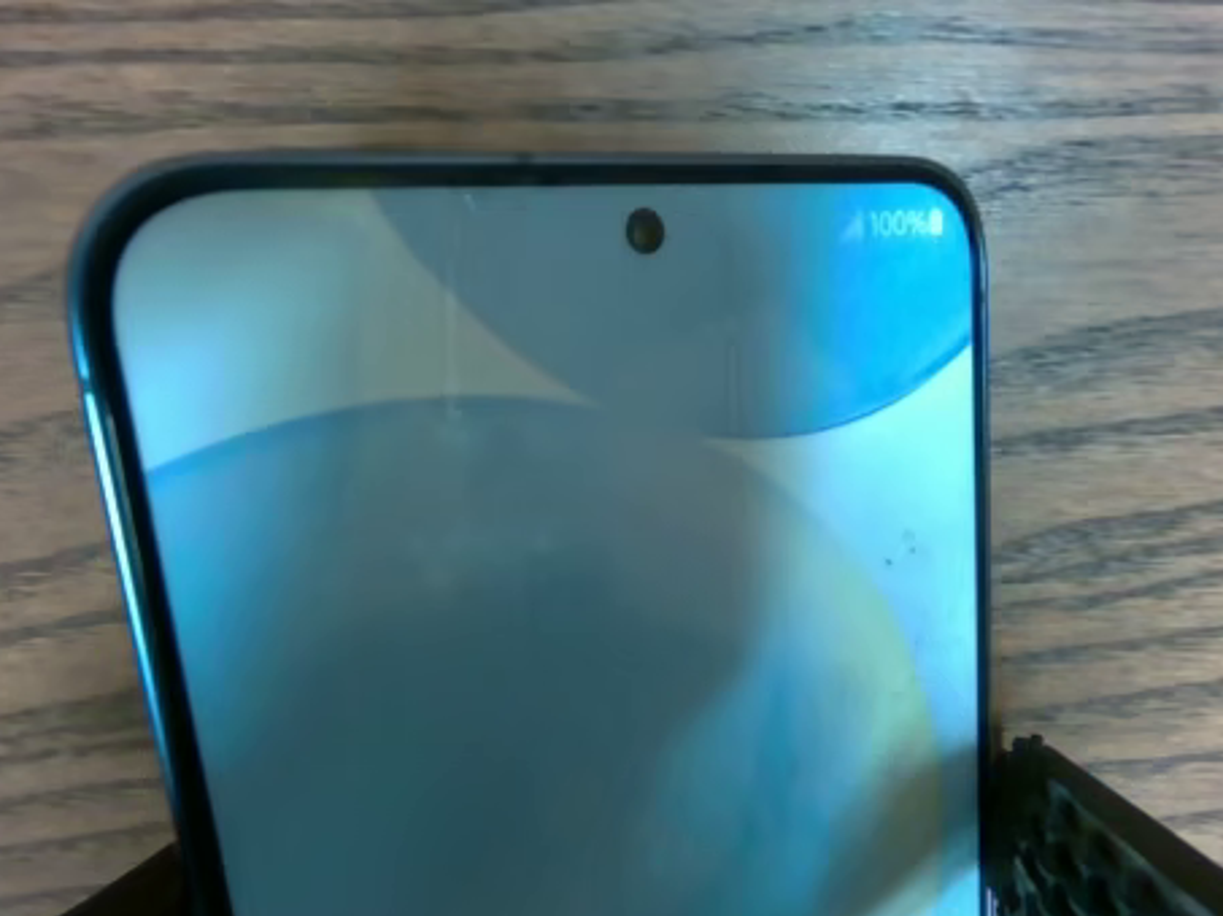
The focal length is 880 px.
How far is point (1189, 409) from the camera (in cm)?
9.3
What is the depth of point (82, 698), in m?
0.101
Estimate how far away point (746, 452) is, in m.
0.074
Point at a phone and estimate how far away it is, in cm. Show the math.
Pixel: (538, 409)
Edge pixels: (120, 563), (984, 563)
Apparent span = 984 - 120 = 864 px
Physical span ≈ 7.4 cm
Distance from the camera = focal length · physical span / apparent span = 880 · 7.4 / 864 = 7.5 cm
